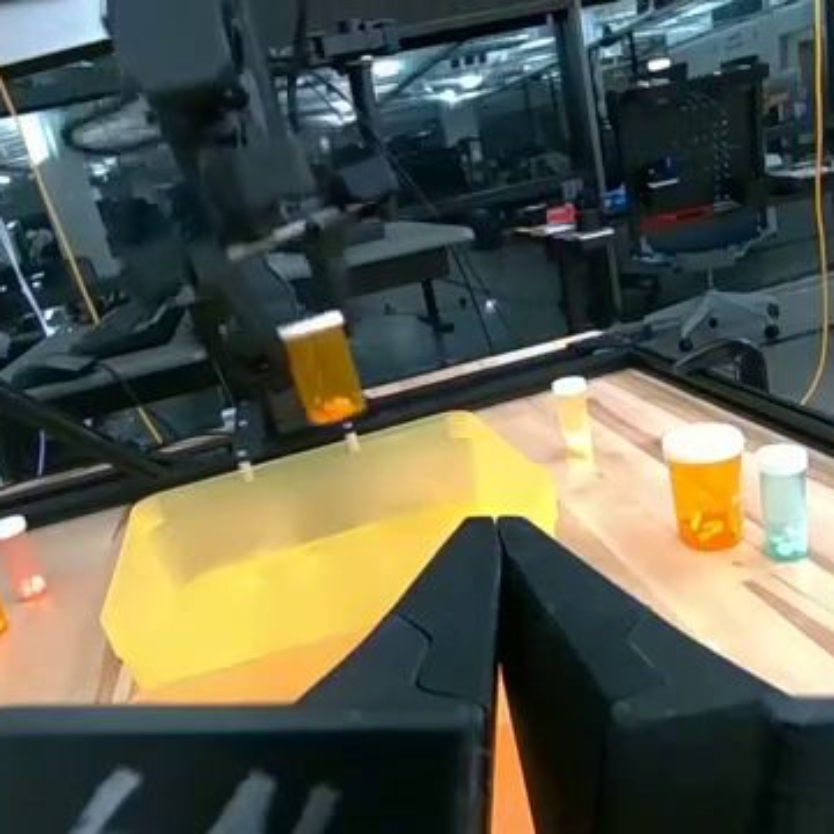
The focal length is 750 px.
1. Should the robot move its gripper left or right to get away from the yellow bin seen at (306, 571)?
1. right 2. left
1
2. Judging by the camera view, is the white cap seen at (707, 441) within 6 inches of the gripper's fingertips, straight-line?
1. No 2. Yes
1
3. To land on the yellow bin seen at (306, 571), should the white cap seen at (707, 441) move up or down on screen?
1. up 2. down
2
